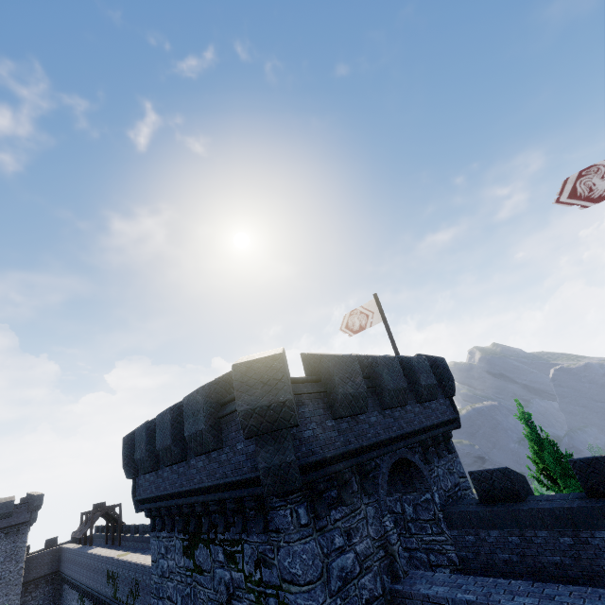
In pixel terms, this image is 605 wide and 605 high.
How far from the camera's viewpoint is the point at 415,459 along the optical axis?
1101 centimetres

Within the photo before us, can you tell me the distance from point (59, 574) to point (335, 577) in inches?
2126

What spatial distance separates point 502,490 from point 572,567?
215 centimetres

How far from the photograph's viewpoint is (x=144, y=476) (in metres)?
12.8

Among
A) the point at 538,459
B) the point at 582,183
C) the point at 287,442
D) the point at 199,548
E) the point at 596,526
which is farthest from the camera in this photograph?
the point at 538,459

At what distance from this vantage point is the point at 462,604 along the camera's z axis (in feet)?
22.0

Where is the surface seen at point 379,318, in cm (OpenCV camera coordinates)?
(418, 85, 1642)

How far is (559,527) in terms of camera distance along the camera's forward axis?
834cm

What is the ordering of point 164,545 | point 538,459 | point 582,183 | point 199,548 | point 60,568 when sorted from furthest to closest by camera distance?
1. point 60,568
2. point 538,459
3. point 164,545
4. point 582,183
5. point 199,548

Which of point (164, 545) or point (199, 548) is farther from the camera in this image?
point (164, 545)

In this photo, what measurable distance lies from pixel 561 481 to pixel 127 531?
42.6m

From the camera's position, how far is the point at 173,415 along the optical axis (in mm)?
10508

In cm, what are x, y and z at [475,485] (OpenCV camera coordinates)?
(599, 632, 1045)

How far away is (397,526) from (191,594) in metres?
7.49

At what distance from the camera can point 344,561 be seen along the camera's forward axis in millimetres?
7434

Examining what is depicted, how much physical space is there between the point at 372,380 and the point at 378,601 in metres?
5.74

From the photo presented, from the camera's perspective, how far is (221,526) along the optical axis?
8.73 m

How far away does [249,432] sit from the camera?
730cm

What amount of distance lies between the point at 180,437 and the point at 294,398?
4.95 metres

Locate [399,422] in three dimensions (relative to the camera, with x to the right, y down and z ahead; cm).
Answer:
(344, 425, 1075)

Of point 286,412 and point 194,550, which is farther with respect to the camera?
point 194,550

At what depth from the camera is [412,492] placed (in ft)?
37.2

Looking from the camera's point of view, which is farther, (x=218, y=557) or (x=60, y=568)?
(x=60, y=568)
